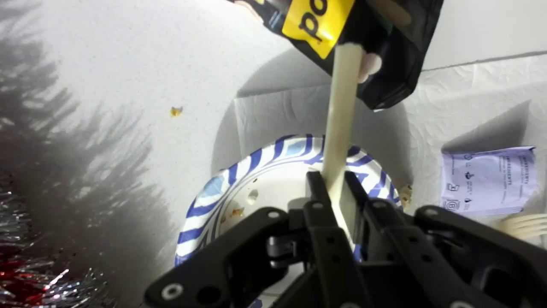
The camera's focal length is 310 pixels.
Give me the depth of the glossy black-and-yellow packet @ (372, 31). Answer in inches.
Maybe 6.3in.
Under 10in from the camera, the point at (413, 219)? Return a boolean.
True
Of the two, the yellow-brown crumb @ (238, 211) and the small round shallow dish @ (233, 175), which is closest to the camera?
The small round shallow dish is the nearer one.
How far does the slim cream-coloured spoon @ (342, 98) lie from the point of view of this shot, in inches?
About 5.6in.
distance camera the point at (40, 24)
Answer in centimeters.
The depth is 16.6cm.
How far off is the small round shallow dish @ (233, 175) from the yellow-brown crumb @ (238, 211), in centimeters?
Close to 5.2cm.
